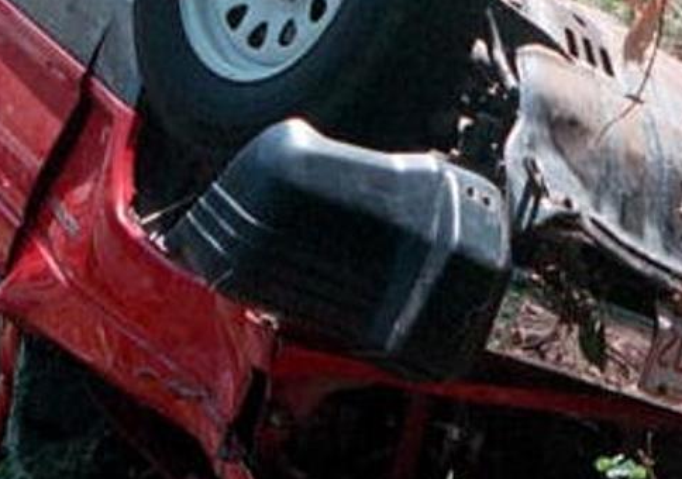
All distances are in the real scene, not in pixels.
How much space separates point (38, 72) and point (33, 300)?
56cm

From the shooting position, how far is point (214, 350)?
182 inches

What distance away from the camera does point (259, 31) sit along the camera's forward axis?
4807 mm

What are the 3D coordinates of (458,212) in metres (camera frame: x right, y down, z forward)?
(0.18, -0.04, 4.12)

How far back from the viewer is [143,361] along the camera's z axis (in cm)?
476

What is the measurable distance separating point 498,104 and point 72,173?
95cm

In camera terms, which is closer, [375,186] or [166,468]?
[375,186]

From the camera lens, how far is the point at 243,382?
450 centimetres

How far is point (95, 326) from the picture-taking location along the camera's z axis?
4859 mm

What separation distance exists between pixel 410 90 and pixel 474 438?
0.69 m

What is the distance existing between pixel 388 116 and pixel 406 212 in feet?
1.33

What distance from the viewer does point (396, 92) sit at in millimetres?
4473

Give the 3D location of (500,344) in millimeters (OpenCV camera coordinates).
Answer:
(263, 173, 4349)

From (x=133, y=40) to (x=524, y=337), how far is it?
45.1 inches

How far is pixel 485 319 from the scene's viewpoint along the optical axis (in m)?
4.17

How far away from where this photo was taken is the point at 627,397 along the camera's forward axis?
4.62 metres

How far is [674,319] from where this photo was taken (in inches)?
182

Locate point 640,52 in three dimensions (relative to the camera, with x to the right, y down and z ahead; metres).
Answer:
(0.39, -0.24, 3.46)

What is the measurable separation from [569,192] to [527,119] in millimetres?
150

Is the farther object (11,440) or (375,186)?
(11,440)
